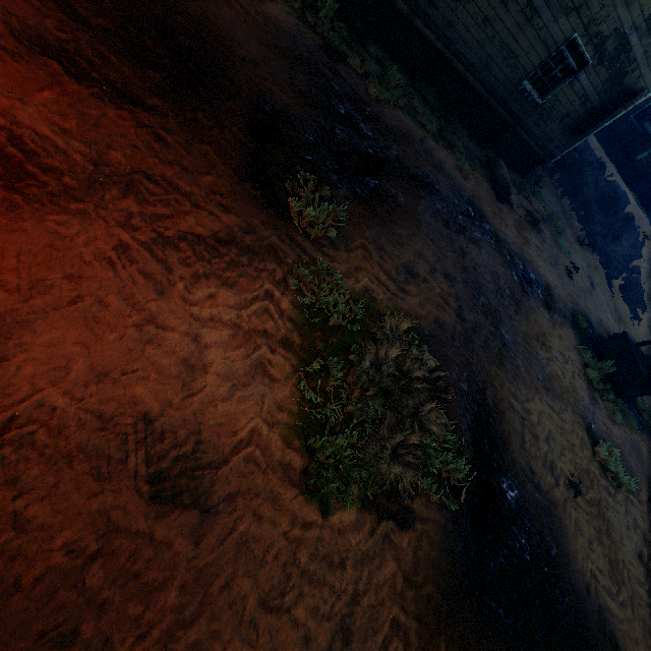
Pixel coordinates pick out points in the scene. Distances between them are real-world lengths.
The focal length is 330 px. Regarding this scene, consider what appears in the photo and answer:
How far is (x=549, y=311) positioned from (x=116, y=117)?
33.3 ft

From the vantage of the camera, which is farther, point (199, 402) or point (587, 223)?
point (587, 223)

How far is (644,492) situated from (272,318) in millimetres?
9778

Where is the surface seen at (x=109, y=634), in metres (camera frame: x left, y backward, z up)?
(1.19, -1.80, -1.71)

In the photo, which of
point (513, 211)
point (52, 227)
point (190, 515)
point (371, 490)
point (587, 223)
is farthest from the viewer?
point (587, 223)

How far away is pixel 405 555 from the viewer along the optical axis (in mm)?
3066

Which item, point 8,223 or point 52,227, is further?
point 52,227

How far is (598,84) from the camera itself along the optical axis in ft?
35.6

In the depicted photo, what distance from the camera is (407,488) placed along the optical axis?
3111mm

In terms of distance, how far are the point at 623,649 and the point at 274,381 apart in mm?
6385

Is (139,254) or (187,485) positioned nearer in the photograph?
(187,485)

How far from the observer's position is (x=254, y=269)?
11.1 ft

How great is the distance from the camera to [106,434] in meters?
2.12

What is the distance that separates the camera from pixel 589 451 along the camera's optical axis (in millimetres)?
6551

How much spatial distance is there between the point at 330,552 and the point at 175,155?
13.2 ft

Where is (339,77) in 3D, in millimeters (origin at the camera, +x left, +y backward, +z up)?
(-279, -6609, 5029)

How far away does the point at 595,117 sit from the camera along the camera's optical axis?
39.4ft

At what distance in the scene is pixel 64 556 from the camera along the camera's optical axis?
71.2 inches

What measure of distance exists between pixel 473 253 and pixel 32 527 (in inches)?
306

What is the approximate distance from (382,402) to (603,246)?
760 inches

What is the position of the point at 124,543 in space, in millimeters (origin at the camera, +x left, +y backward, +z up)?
(1220, -1977, -1325)

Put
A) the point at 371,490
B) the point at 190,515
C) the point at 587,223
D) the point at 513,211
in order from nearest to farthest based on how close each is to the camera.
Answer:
the point at 190,515 → the point at 371,490 → the point at 513,211 → the point at 587,223

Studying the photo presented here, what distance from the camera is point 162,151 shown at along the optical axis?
3.28 m
